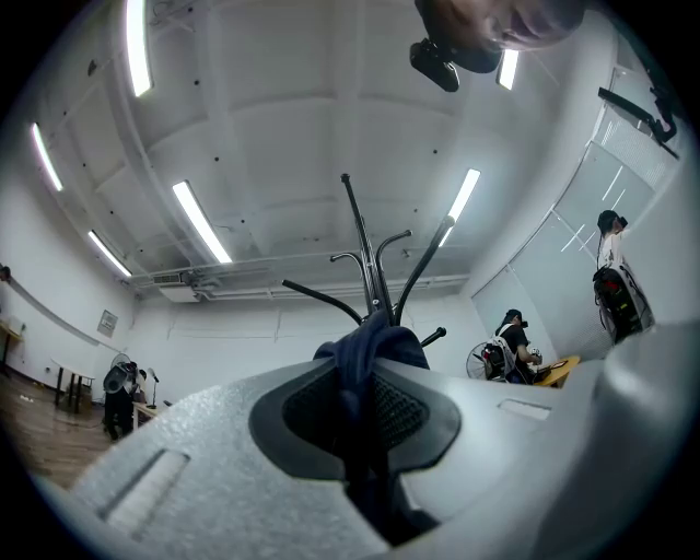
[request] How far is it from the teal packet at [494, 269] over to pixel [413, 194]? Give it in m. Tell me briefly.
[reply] This photo doesn't show any teal packet.
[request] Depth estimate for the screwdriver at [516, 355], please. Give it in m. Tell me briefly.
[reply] I can't see the screwdriver here.
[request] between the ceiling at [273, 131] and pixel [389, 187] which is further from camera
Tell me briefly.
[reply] Given the ceiling at [273, 131] and pixel [389, 187], the farther one from the lens is pixel [389, 187].
